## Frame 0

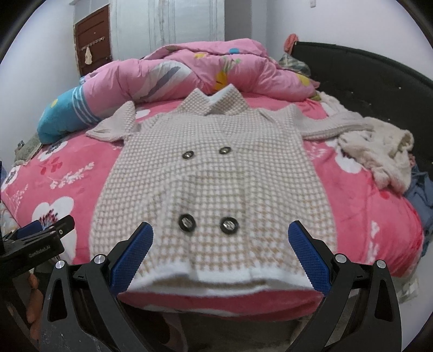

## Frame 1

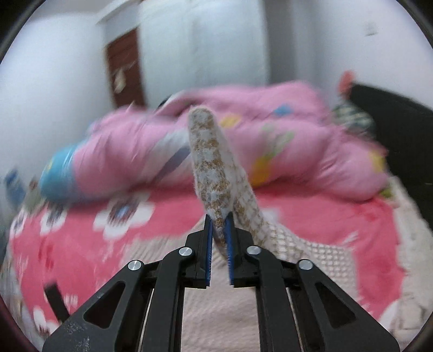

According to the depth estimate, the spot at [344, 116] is 793 millimetres from the camera.
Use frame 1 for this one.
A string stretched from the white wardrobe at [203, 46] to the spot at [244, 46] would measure 464 millimetres.
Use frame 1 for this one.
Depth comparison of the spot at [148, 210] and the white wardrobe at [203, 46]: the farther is the white wardrobe at [203, 46].
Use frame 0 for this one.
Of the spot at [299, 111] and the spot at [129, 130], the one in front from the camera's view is the spot at [129, 130].
